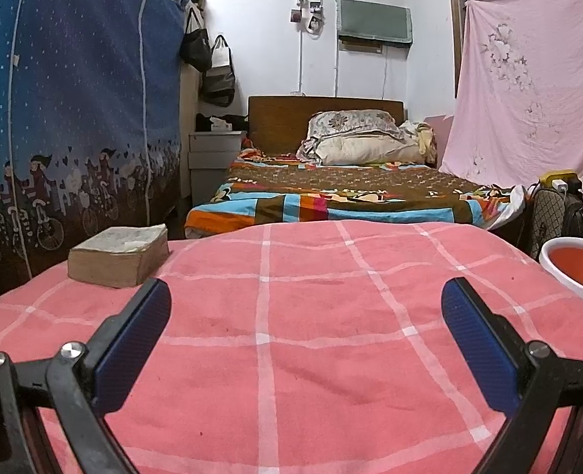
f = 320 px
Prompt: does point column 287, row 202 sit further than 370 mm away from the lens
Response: Yes

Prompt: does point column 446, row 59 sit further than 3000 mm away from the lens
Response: No

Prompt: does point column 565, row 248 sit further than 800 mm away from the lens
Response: No

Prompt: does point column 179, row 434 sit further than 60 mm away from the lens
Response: Yes

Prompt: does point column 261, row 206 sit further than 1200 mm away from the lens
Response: No

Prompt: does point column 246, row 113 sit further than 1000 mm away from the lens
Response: Yes

